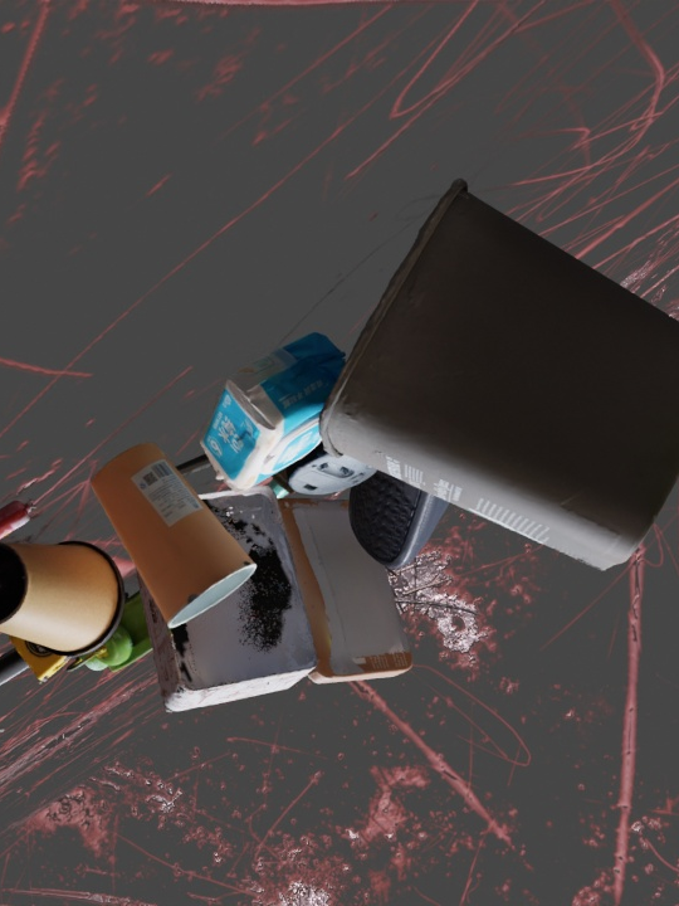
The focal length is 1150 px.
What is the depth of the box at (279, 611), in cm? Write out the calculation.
Edges: (144, 612), (387, 571)
True size ≈ 22.6 cm
Apparent size = √((387 − 144)² + (612 − 571)²) = 246 px
Distance from the camera = focal length × true size / apparent size = 1150 × 22.6 / 246 = 105.7 cm
